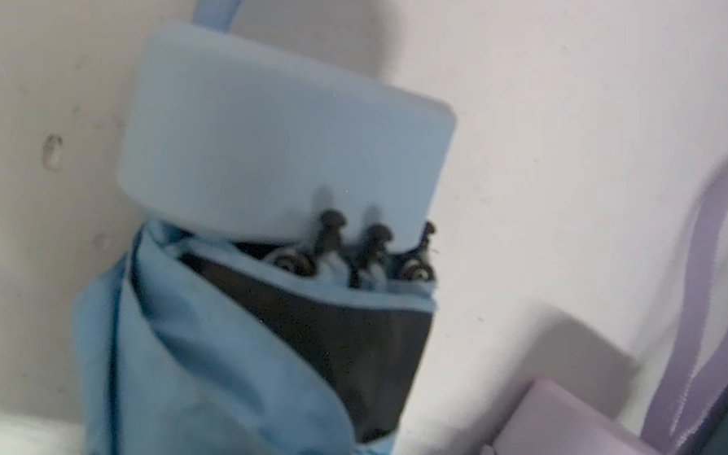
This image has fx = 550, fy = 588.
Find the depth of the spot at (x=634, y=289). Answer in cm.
approximately 17.5 cm
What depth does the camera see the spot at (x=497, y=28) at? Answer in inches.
approximately 4.7 in
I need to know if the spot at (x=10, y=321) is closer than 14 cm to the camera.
yes
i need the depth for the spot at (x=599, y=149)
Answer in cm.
approximately 14.8 cm
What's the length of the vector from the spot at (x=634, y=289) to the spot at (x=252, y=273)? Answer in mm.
approximately 136 mm
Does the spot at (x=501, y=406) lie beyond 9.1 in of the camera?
no
